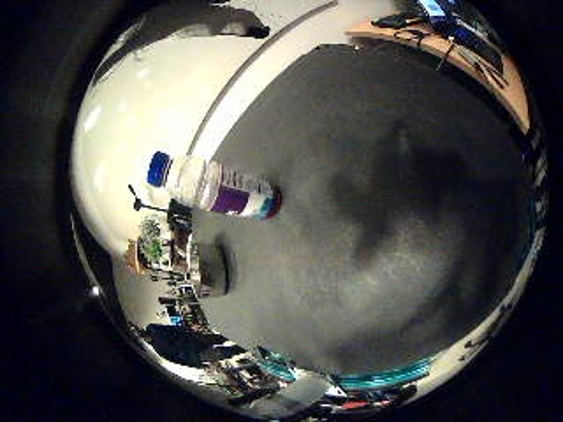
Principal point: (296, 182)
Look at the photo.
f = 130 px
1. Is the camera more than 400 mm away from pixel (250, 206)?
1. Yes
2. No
2
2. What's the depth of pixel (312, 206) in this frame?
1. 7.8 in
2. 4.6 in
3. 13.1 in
1
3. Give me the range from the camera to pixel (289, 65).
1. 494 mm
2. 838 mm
1
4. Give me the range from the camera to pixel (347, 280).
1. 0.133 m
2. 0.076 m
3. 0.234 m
1
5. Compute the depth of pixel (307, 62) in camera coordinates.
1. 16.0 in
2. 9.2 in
1
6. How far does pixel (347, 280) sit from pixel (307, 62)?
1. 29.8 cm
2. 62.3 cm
2
